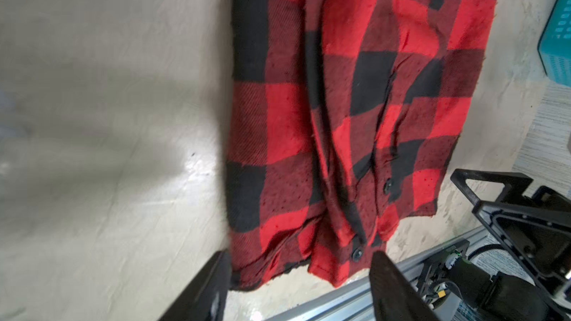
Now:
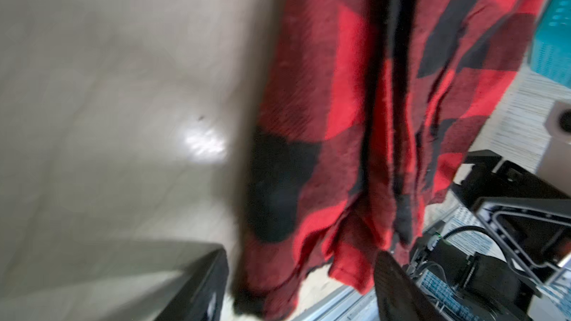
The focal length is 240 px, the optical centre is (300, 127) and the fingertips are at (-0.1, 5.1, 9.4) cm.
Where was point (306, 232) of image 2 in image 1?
[274, 229]
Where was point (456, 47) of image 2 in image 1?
[391, 88]
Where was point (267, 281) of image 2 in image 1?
[241, 259]
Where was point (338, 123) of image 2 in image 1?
[278, 153]
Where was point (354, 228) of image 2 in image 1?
[325, 231]
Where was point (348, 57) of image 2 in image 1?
[284, 110]
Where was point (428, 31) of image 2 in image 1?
[339, 89]
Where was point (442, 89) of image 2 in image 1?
[390, 119]
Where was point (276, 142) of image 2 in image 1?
[236, 167]
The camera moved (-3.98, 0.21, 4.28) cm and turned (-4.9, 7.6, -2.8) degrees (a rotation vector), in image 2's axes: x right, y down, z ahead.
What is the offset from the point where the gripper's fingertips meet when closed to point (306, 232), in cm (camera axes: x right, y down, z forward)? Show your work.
In image 1: (274, 229)
Lens distortion: small
With the camera's turn undone = (274, 229) rotated by (4.9, -7.6, 2.8) degrees = (238, 206)
Disparity in x = 238 - 306 = -68 px
Pixels from centre = 238 - 300 = -62 px
Depth = (focal length · move right - pixels from centre · move ahead) / disparity = (240 · (-3.98) - (-62) · 4.28) / (-68) = (-955.2 - (-265.36)) / (-68) = -689.84 / (-68) = 10.1 cm
Right of the camera ≈ 0.3 cm
Down from the camera ≈ 4.1 cm
From the fingertips = (right, down, depth) - fingertips = (0.3, 4.1, 10.1) - (-0.1, 5.1, 9.4) = (0.4, -1.0, 0.7) cm
Between the fingers? maybe
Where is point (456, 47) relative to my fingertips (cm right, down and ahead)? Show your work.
In image 1: (391, 88)
Lens distortion: small
With the camera's turn undone = (391, 88) rotated by (4.9, -7.6, 2.8) degrees = (360, 72)
Disparity in x = 360 - 456 = -96 px
Pixels from centre = 360 - 300 = 60 px
Depth = (focal length · move right - pixels from centre · move ahead) / disparity = (240 · (-3.98) - 60 · 4.28) / (-96) = (-955.2 - 256.8) / (-96) = -1212 / (-96) = 12.6 cm
Right of the camera ≈ 8.3 cm
Down from the camera ≈ -3.9 cm
From the fingertips = (right, down, depth) - fingertips = (8.3, -3.9, 12.6) - (-0.1, 5.1, 9.4) = (8.4, -9.0, 3.2) cm
Between the fingers? no
